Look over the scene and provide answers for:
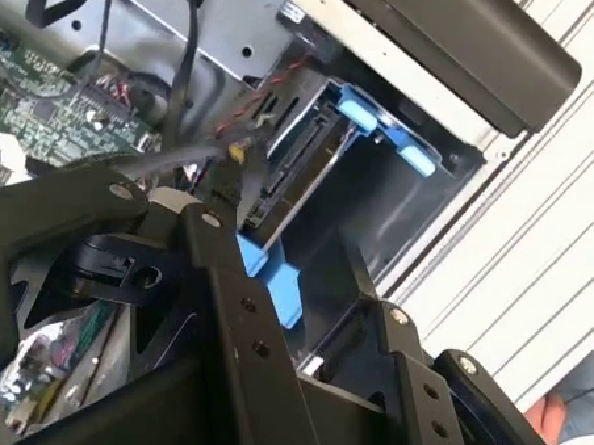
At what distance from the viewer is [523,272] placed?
1.416 feet

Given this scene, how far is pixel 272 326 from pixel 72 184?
0.159ft

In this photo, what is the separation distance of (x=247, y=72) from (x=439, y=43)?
0.097 metres

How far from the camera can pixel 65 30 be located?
1.028 feet

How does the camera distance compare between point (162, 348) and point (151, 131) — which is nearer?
point (162, 348)

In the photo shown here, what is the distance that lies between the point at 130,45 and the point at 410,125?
0.654 feet

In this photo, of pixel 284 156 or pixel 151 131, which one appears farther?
pixel 151 131

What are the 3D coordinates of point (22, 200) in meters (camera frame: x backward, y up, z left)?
(-0.087, 0.004, 0.048)

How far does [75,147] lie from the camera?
326 mm

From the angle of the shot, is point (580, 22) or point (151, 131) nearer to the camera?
point (151, 131)

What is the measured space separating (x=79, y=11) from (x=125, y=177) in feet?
0.819

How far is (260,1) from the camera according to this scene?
0.239 metres

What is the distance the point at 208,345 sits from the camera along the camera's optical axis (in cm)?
8.3

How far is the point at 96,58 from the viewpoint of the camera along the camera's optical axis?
1.006 feet

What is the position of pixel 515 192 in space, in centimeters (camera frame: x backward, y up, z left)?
(-40.5, 2.2, -16.4)

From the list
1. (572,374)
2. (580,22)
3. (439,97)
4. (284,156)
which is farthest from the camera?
(572,374)

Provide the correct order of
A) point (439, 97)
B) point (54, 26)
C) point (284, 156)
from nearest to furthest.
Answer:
point (439, 97)
point (284, 156)
point (54, 26)

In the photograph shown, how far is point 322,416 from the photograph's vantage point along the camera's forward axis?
8.5 centimetres

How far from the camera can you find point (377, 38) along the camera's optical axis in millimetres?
184

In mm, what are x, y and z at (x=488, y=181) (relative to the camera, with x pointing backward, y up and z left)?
(-211, 16, -75)

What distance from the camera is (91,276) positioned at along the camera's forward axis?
0.335 feet

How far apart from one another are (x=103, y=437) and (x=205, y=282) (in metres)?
0.038

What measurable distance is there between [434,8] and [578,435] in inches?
27.89
